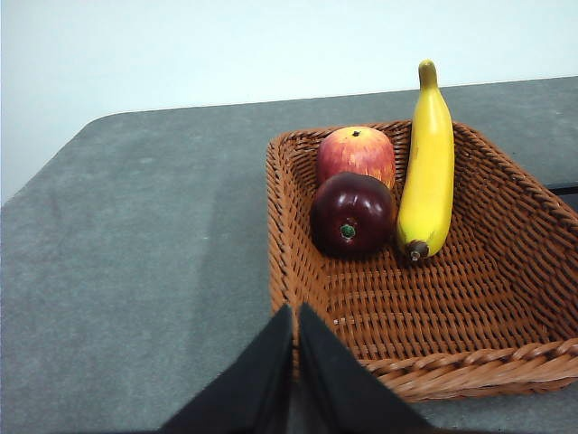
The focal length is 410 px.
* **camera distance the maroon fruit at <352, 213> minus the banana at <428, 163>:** -50 mm
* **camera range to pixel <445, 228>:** 298 mm
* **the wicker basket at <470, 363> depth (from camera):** 182 mm
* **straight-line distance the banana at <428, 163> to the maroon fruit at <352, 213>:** 96 mm
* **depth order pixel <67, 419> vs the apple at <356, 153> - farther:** The apple at <356, 153>
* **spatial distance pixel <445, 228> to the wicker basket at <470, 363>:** 133 mm
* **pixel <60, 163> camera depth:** 527 mm
